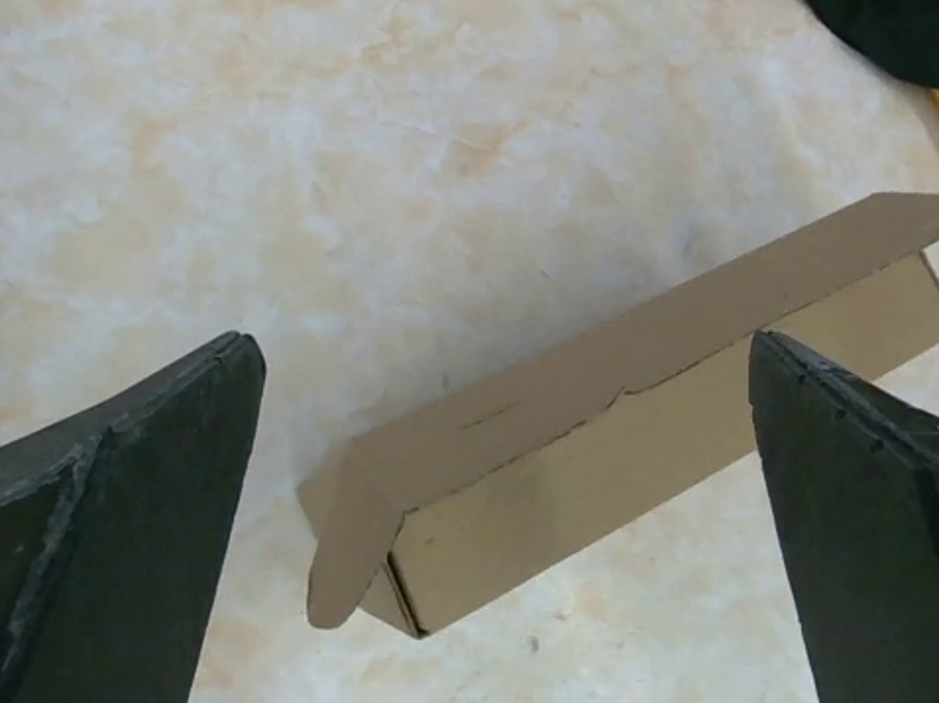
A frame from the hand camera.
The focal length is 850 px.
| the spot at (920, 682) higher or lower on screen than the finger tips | lower |
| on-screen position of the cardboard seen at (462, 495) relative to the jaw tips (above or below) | below |
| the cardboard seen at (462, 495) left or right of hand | left |
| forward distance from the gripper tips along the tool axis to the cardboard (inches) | 1.2 |
